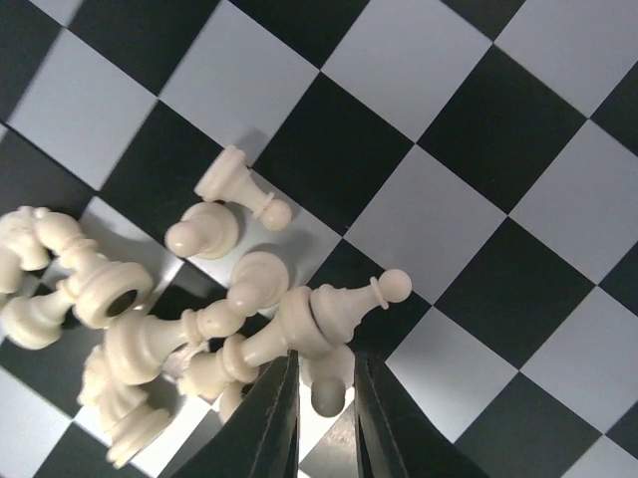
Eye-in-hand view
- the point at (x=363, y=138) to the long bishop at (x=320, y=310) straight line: 1.8 inches
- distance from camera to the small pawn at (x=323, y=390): 3.8 inches
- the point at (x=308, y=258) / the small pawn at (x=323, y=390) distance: 1.4 inches
